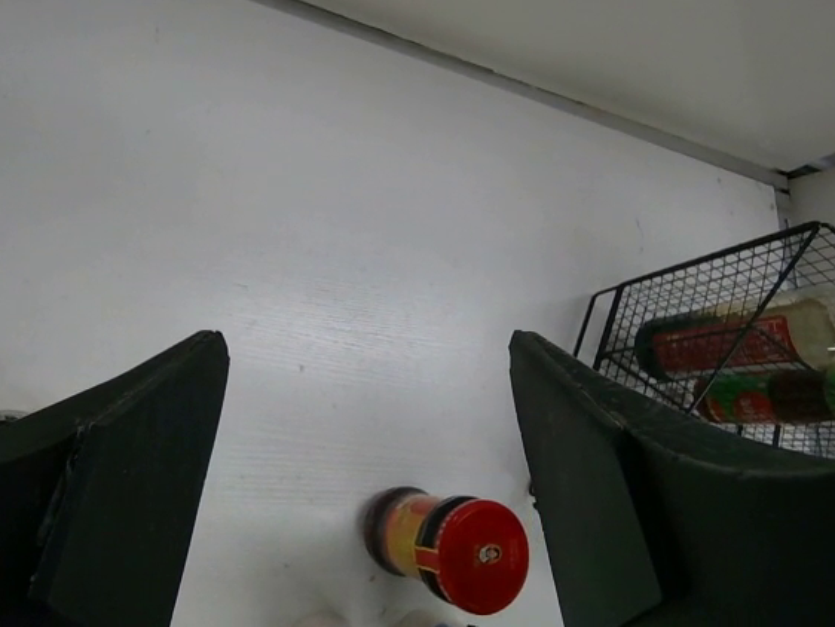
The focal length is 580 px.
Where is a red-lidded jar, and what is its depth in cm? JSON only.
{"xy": [461, 544], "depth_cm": 34.8}
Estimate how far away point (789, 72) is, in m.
0.627
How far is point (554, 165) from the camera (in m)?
0.641
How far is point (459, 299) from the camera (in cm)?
54.8
